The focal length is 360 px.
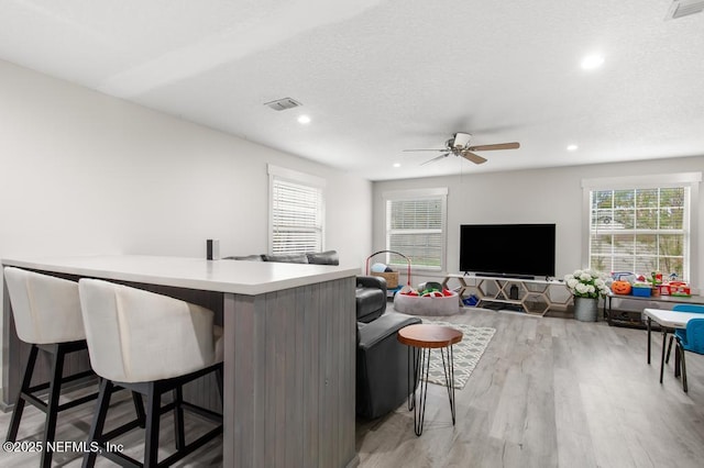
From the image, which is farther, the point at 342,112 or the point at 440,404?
the point at 342,112

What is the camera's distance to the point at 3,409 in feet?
7.84

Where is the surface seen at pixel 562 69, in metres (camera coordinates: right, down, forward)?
(1.50, -1.17, 2.53)

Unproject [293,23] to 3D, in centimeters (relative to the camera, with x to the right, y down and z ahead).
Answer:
(-34, -121, 205)

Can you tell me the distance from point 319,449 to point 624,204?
6.00 meters

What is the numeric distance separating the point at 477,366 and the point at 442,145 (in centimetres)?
270

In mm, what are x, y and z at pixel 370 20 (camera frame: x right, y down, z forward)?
(102, -1204, 2000)

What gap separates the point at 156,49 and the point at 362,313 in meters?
3.16

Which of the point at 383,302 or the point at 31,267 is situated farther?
the point at 383,302

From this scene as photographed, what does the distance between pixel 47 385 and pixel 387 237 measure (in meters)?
6.02

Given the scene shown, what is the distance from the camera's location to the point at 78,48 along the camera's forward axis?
234cm

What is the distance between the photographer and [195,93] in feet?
10.0

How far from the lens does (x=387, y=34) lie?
84.3 inches

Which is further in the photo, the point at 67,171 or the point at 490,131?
the point at 490,131

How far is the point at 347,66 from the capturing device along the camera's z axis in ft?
8.37

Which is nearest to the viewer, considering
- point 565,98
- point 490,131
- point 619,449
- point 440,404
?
point 619,449

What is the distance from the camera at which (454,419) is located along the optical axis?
2.33 m

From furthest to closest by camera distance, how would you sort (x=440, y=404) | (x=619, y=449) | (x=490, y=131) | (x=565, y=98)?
(x=490, y=131), (x=565, y=98), (x=440, y=404), (x=619, y=449)

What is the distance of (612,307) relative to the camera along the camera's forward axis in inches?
214

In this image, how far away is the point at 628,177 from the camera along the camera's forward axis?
5.37 meters

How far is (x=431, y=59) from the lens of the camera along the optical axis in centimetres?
244

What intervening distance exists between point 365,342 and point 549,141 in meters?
3.70

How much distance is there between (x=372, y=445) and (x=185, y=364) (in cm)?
124
